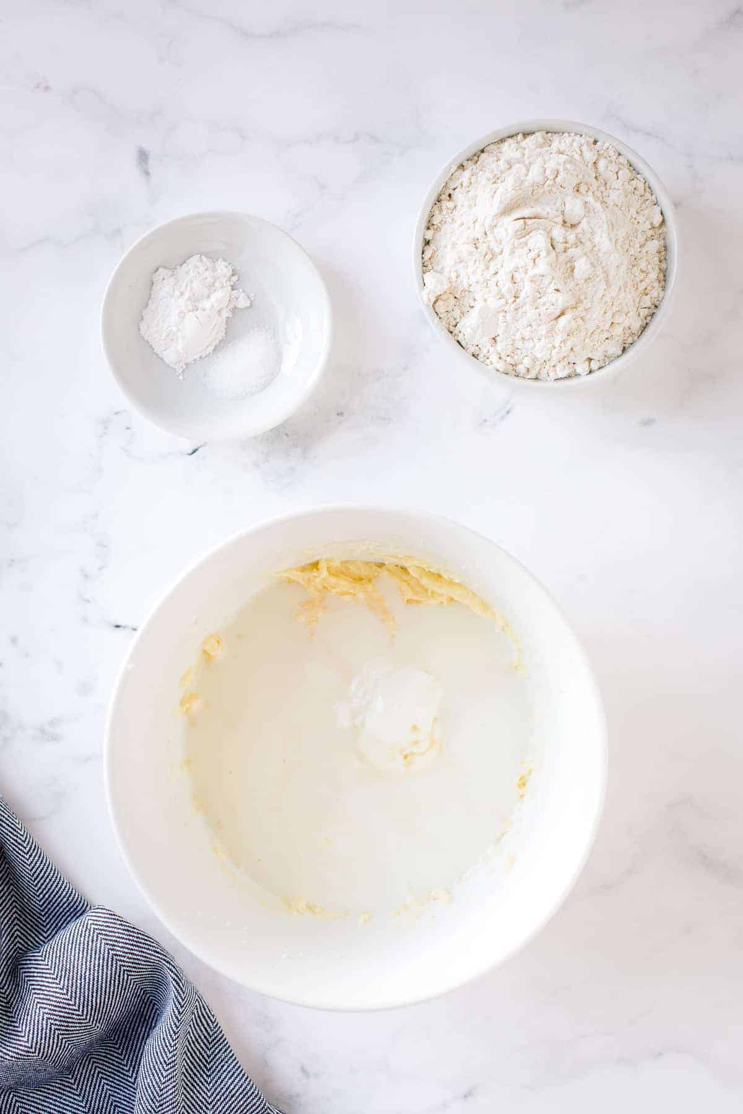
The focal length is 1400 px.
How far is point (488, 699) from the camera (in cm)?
71.1
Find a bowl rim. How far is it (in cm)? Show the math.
Position in the image: (446, 984)
Edges: (299, 512), (419, 1002)
Size in pixels = sqrt((419 - 299)^2 + (1002 - 512)^2) = 504 px
Physical size: about 23.4 cm
Depth = focal length * physical size / size in pixels = 1400 * 23.4 / 504 = 65.0 cm
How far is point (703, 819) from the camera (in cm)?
72.6
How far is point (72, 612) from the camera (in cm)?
74.0
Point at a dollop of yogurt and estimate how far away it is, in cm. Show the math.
Position in the image: (394, 715)
Edges: (372, 662), (415, 770)
Size in pixels = sqrt((415 - 372)^2 + (770 - 662)^2) = 116 px
Physical size: about 6.0 cm
Depth = focal length * physical size / size in pixels = 1400 * 6.0 / 116 = 72.4 cm
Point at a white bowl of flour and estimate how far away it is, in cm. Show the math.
Position in the image: (545, 255)
Edges: (540, 387), (551, 122)
Size in pixels = sqrt((551 - 540)^2 + (387 - 122)^2) = 265 px
Physical size: about 13.0 cm
Depth = focal length * physical size / size in pixels = 1400 * 13.0 / 265 = 68.7 cm
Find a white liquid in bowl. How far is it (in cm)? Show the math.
Position in the image: (331, 763)
Edges: (187, 763), (532, 736)
Size in pixels = sqrt((532 - 187)^2 + (763 - 736)^2) = 346 px
Physical size: about 17.7 cm
Depth = focal length * physical size / size in pixels = 1400 * 17.7 / 346 = 71.6 cm
